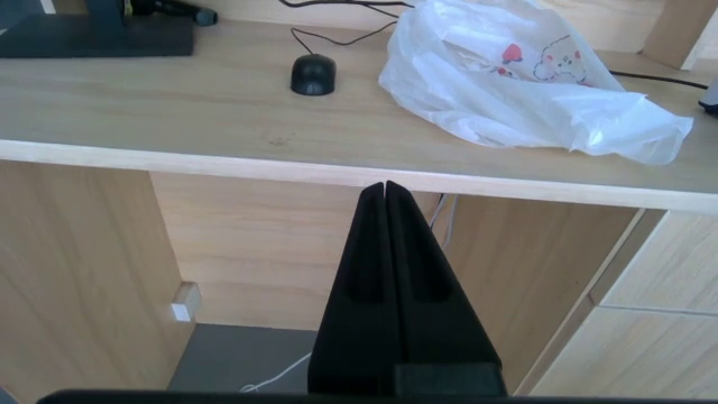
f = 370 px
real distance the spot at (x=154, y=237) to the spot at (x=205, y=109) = 0.677 m
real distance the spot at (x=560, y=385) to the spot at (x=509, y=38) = 0.468 m
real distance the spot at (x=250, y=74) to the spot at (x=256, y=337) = 0.963 m
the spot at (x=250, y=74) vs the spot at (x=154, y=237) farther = The spot at (x=154, y=237)
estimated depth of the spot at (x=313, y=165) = 0.281 m
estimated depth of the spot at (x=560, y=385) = 0.469 m
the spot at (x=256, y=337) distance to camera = 1.197 m
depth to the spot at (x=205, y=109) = 0.359 m
